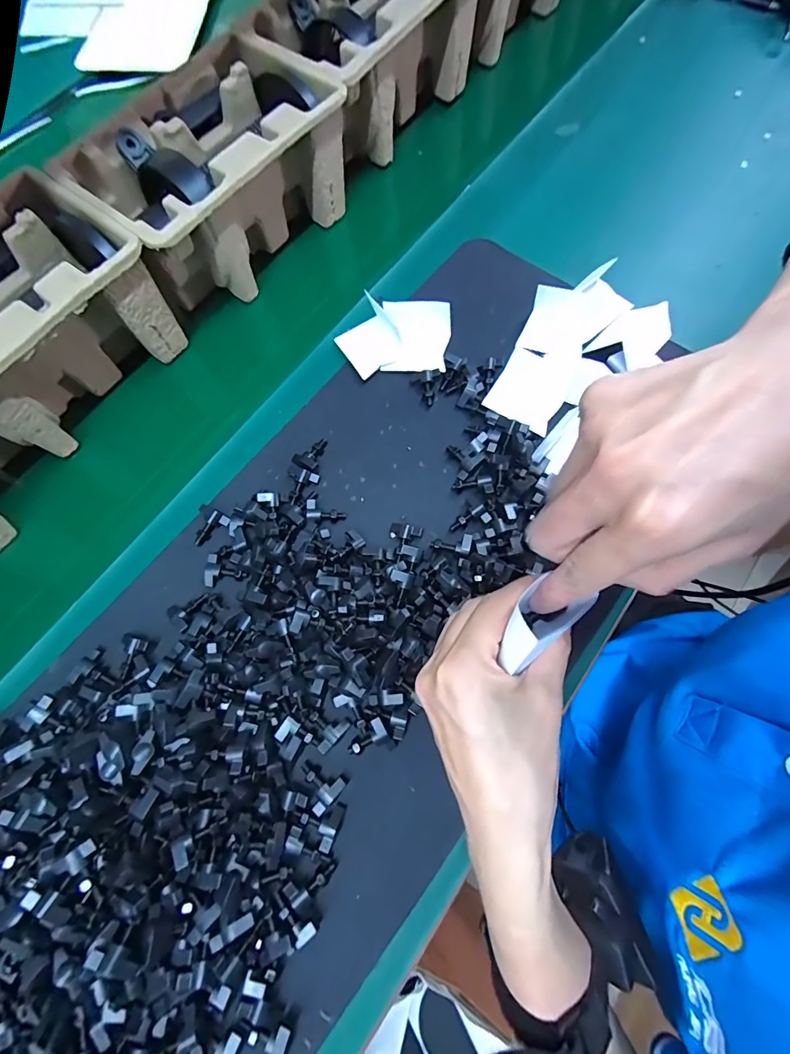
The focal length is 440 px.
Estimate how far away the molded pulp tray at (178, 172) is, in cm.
41.3
